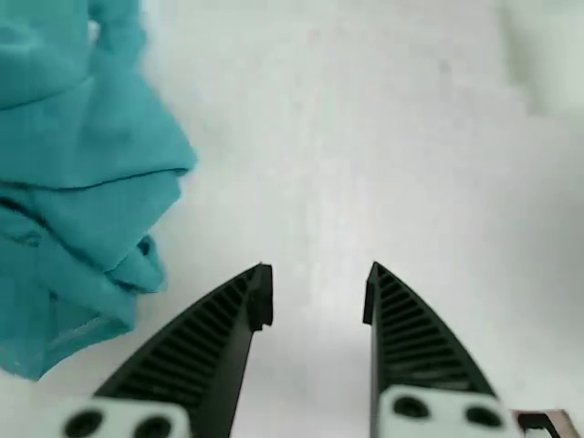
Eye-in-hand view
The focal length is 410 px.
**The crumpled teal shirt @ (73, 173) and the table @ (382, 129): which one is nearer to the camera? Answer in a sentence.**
Measured from the camera, the closer of the crumpled teal shirt @ (73, 173) and the table @ (382, 129) is the crumpled teal shirt.

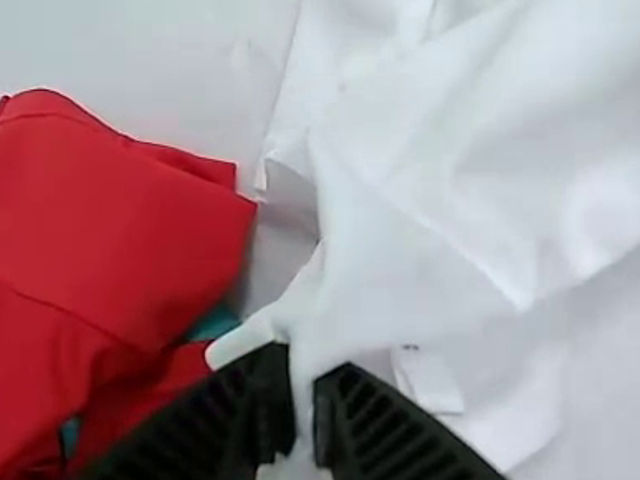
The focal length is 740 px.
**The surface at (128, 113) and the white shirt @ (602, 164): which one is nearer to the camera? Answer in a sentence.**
Measured from the camera, the closer of the surface at (128, 113) and the white shirt @ (602, 164) is the white shirt @ (602, 164).

